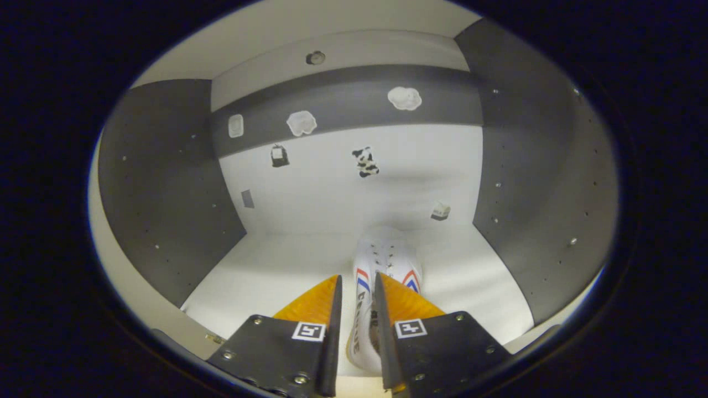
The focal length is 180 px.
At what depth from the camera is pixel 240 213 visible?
35.1 cm

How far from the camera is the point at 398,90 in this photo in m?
0.213

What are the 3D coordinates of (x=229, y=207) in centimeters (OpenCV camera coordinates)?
(-28.1, 1.1, 32.3)

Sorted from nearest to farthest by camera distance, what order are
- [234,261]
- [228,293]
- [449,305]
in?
[449,305], [228,293], [234,261]

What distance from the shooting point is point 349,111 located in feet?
0.790

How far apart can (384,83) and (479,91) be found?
6.16 inches

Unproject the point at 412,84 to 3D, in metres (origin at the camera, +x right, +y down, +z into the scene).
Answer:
(0.088, -0.207, 0.205)

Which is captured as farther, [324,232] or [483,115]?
[324,232]

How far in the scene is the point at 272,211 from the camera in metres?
0.345

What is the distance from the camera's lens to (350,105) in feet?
0.771

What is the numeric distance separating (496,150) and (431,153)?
0.357 ft

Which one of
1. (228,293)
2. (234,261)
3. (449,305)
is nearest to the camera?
(449,305)

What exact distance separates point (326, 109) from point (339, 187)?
151mm

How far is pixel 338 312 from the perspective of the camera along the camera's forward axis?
9.2 cm

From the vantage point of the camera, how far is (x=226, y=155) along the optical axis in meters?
0.287

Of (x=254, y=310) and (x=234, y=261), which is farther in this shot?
(x=234, y=261)

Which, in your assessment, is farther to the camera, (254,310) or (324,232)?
(324,232)

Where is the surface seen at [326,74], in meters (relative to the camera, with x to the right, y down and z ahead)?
(-0.046, -0.233, 0.209)

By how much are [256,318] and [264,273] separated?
211 millimetres

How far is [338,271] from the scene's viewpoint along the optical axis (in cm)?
24.2

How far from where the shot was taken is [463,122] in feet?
0.721

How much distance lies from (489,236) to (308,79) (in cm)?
41.8

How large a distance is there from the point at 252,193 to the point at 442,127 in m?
0.381
